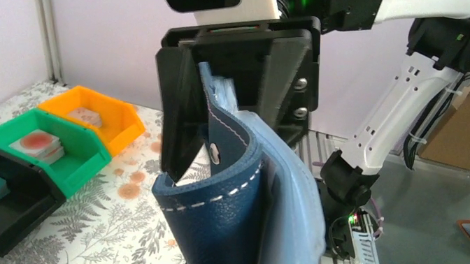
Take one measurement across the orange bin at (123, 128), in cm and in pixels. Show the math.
Physical size ~ 18.7 cm
Edges: (64, 93), (134, 139)
Apparent size = sqrt((134 - 64)**2 + (139 - 93)**2) = 84 px
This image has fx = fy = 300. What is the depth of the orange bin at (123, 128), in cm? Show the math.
Depth = focal length * physical size / apparent size = 300 * 18.7 / 84 = 66.8 cm
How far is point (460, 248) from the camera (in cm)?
61.2
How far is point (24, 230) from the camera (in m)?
0.444
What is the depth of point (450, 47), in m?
0.378
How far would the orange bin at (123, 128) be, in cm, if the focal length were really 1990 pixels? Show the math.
Depth = focal length * physical size / apparent size = 1990 * 18.7 / 84 = 443.0 cm
